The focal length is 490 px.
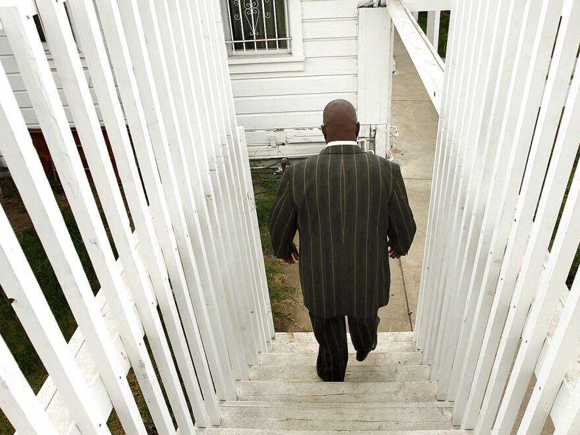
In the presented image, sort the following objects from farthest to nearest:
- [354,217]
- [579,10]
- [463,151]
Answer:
[354,217] → [463,151] → [579,10]

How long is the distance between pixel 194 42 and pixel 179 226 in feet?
2.63

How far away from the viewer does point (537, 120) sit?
4.85 feet

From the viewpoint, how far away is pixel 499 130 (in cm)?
163

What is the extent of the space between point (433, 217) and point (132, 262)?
189cm

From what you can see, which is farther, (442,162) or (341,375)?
(341,375)

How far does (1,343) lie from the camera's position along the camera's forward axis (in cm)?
104

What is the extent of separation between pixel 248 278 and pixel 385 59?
3.65 meters

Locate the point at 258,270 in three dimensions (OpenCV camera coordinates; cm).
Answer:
(-21, 36, 341)

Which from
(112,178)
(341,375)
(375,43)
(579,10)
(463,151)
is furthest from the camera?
(375,43)

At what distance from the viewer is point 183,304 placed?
1.91m

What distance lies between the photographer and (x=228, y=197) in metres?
2.56

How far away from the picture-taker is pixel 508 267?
1539 mm

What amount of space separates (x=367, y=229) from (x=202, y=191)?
33.5 inches

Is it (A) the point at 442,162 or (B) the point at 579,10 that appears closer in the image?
(B) the point at 579,10

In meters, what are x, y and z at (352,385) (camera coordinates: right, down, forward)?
(0.39, 1.04, 3.01)

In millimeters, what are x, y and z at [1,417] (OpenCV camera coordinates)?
(-1952, 1365, 3558)

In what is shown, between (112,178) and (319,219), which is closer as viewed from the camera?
(112,178)

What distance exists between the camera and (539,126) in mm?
1302

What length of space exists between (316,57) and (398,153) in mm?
1805

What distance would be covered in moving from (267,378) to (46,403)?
75.9 inches

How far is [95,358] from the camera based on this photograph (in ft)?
4.60

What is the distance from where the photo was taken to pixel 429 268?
3.05 meters
